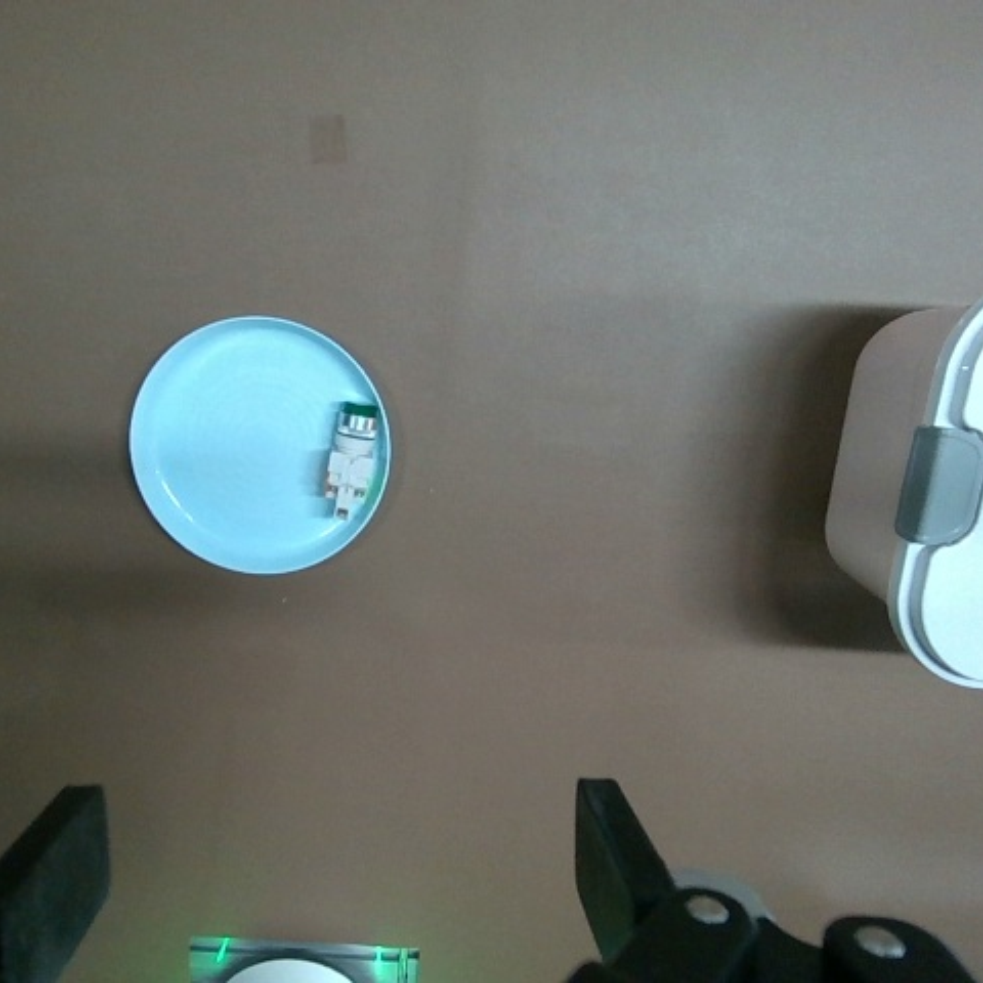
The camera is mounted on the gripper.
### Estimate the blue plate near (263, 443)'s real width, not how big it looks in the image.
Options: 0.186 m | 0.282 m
0.186 m

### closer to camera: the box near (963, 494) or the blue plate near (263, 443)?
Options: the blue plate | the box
the box

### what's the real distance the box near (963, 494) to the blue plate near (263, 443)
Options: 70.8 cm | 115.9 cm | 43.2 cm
43.2 cm

